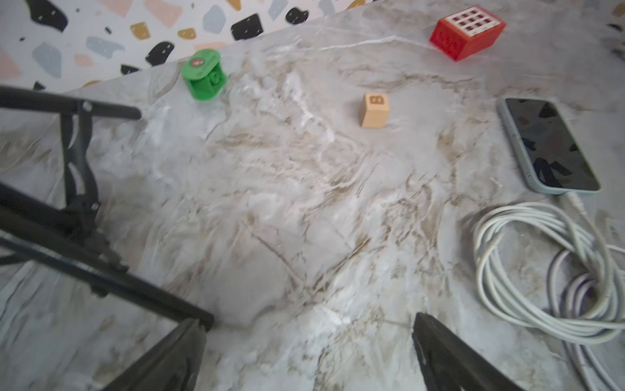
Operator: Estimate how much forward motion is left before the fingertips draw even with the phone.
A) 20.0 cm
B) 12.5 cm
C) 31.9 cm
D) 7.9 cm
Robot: A) 20.0 cm
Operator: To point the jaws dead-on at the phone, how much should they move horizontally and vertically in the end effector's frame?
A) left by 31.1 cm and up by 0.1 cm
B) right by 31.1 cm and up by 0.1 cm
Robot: B) right by 31.1 cm and up by 0.1 cm
